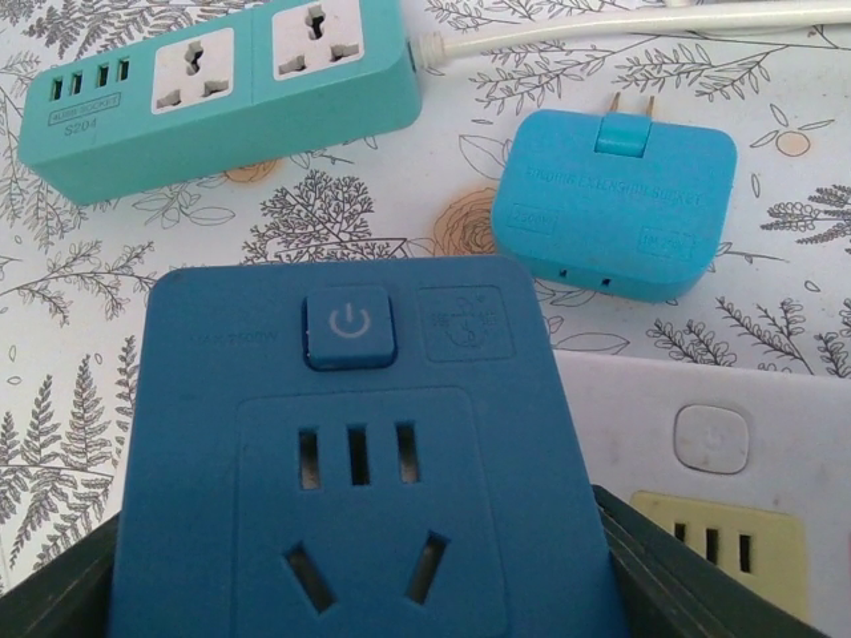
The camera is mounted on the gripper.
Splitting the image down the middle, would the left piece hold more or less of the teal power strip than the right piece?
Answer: more
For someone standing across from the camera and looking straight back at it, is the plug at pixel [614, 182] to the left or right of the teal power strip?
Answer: left
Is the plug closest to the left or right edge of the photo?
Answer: right
